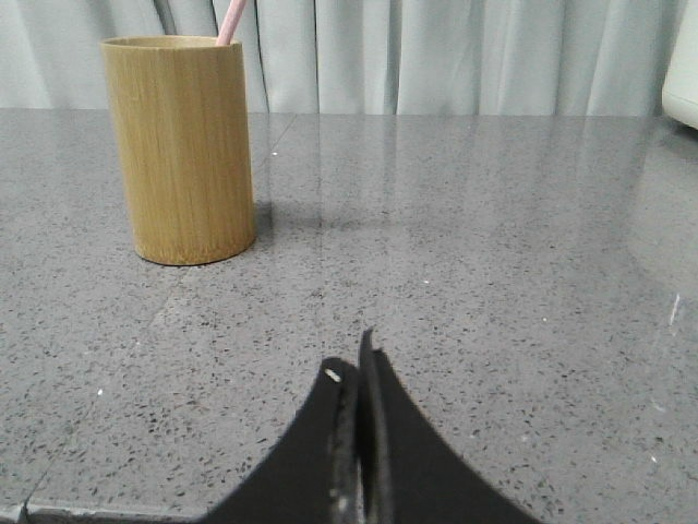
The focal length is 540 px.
**Question:** Suppose the chopstick near (231,19) were carried across to the other side of the gripper. Would the gripper then be to the right of it, as the camera sees it?
1) no
2) yes
**Answer:** 1)

**Question:** If I slice the image with a vertical cut through the gripper, which piece, right or left, would contain the chopstick near (231,19)?
1) right
2) left
**Answer:** 2)

**Question:** Is the bamboo holder near (180,151) closer to the image's left edge than to its right edge?
1) yes
2) no
**Answer:** 1)

**Question:** Suppose the image is mirrored across its vertical midline. Is the bamboo holder near (180,151) then right or left of centre?
1) left
2) right
**Answer:** 2)

